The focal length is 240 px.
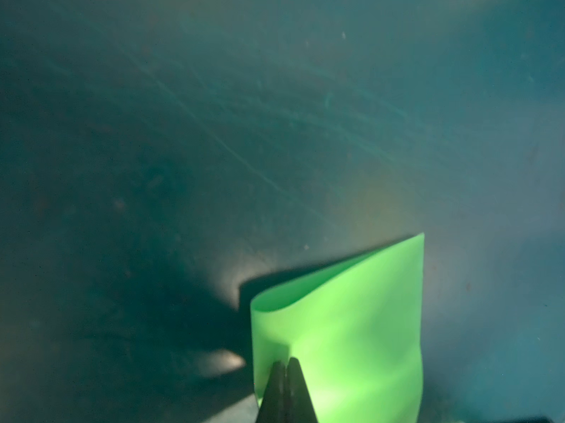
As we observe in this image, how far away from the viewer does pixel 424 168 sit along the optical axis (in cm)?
11.3

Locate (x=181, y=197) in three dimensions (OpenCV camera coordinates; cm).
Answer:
(-2.9, -0.4, 7.1)

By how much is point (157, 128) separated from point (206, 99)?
0.051 ft

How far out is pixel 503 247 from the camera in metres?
0.162

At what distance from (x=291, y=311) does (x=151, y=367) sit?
0.049 metres

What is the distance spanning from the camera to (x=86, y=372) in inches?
2.65

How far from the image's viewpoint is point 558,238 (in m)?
0.203

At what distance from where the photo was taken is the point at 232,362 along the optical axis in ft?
0.284

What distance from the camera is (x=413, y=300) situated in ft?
0.415

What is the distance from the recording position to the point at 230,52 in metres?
0.070

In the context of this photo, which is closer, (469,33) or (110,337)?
(110,337)

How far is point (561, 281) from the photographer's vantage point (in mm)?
226

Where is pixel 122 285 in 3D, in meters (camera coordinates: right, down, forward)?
(-0.045, 0.019, 0.068)

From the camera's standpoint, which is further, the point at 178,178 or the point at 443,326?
the point at 443,326

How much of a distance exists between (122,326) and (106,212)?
3.1 centimetres

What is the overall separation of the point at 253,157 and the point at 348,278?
0.205 feet

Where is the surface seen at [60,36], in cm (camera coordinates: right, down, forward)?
(-4.9, -3.6, 5.5)

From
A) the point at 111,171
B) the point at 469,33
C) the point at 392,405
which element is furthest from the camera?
the point at 392,405

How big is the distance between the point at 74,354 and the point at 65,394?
0.037 feet

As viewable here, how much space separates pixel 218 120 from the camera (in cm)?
7.1

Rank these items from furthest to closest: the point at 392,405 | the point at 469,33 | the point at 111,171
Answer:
the point at 392,405 > the point at 469,33 > the point at 111,171

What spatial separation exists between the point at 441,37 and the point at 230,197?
11.0 cm

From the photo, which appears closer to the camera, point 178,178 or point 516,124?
point 178,178
